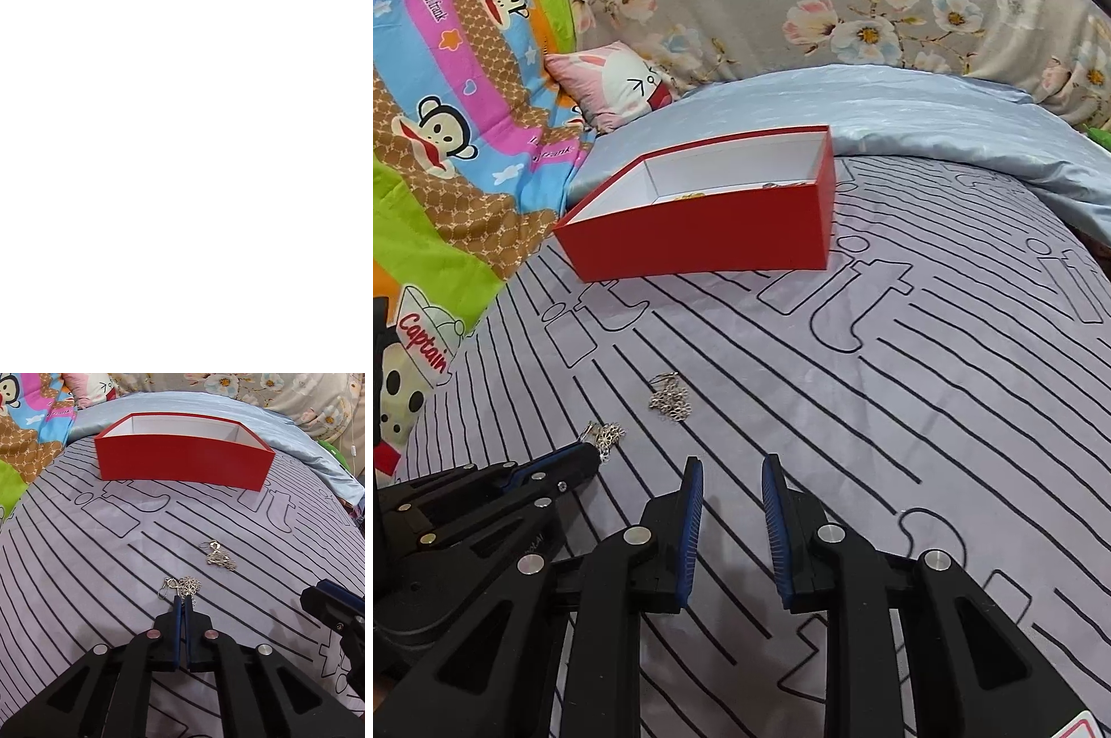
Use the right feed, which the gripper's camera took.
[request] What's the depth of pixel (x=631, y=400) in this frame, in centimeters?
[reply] 20.5 centimeters
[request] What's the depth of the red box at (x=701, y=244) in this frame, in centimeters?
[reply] 24.5 centimeters
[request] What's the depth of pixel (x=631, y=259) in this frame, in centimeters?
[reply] 27.3 centimeters
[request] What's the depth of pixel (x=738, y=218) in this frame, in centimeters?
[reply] 22.0 centimeters
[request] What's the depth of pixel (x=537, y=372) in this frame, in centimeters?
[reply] 24.3 centimeters
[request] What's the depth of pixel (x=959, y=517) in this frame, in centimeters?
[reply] 12.2 centimeters
